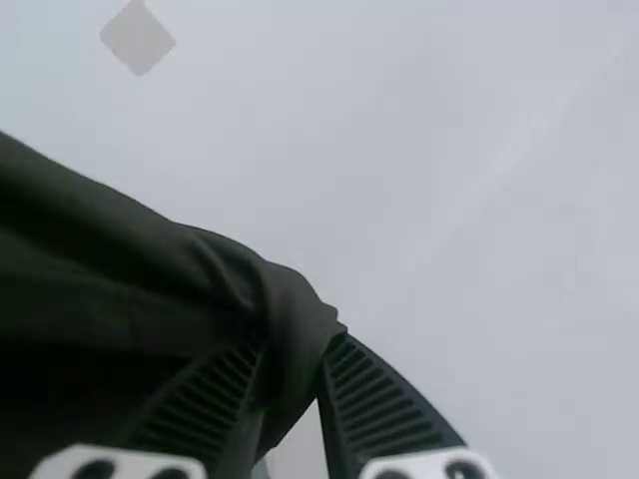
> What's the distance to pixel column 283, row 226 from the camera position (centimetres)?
The picture puts pixel column 283, row 226 at a depth of 60.3 centimetres.
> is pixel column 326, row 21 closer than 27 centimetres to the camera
no
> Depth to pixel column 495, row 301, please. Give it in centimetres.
The picture puts pixel column 495, row 301 at a depth of 59.0 centimetres.
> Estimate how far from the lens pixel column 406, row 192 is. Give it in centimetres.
The depth of pixel column 406, row 192 is 59.8 centimetres.
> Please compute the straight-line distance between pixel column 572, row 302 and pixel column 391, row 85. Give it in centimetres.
The straight-line distance between pixel column 572, row 302 and pixel column 391, row 85 is 35.0 centimetres.
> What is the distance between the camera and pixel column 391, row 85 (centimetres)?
Pixel column 391, row 85 appears at a camera distance of 56.4 centimetres.
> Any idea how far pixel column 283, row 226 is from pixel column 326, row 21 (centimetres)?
The distance of pixel column 283, row 226 from pixel column 326, row 21 is about 25.7 centimetres.
